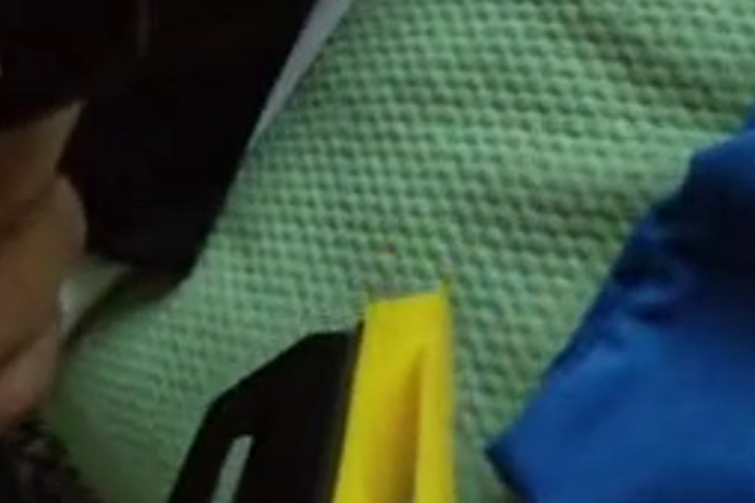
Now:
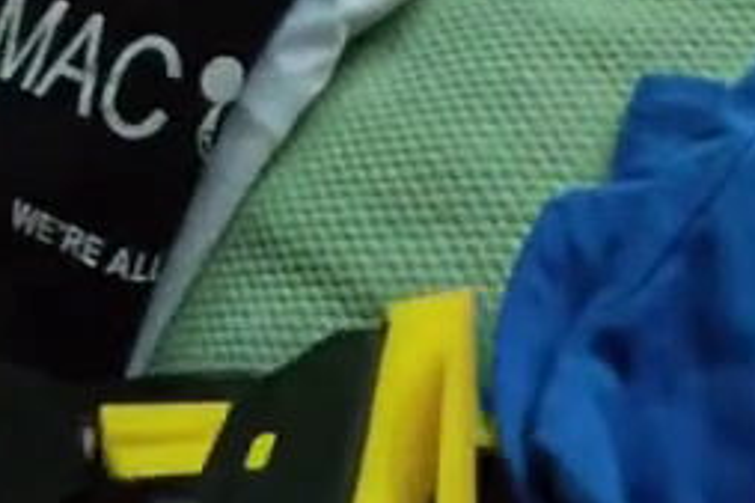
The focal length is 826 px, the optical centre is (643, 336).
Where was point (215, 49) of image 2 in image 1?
out of view
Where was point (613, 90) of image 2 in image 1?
out of view
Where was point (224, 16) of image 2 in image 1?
out of view
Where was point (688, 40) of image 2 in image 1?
out of view
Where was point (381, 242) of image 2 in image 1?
out of view
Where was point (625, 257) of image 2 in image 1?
out of view
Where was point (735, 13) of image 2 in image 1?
out of view
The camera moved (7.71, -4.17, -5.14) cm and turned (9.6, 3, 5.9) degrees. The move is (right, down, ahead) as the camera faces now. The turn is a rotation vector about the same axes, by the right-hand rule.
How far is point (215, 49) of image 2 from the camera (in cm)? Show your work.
Match in image 1: out of view, so can't triangulate
Depth by eye: about 29.7 cm
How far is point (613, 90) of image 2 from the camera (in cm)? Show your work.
Match in image 1: out of view, so can't triangulate
Depth by eye: about 34.9 cm
